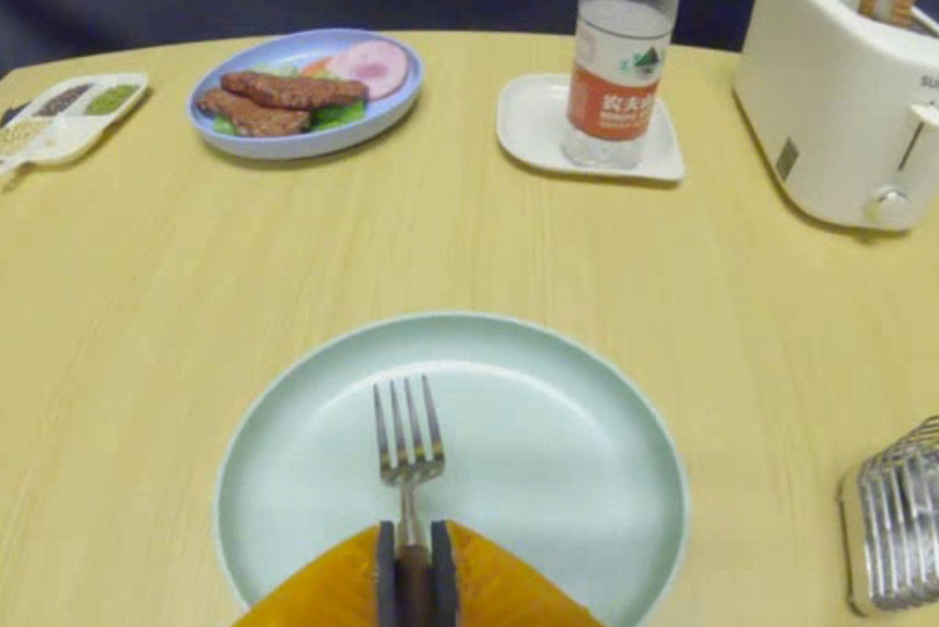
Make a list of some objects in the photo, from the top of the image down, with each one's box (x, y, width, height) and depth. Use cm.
1. blue oval plate: [186, 28, 238, 132]; 55.2 cm
2. brown cooked meat: [221, 72, 147, 38]; 46.8 cm
3. white square plate: [496, 74, 189, 108]; 46.1 cm

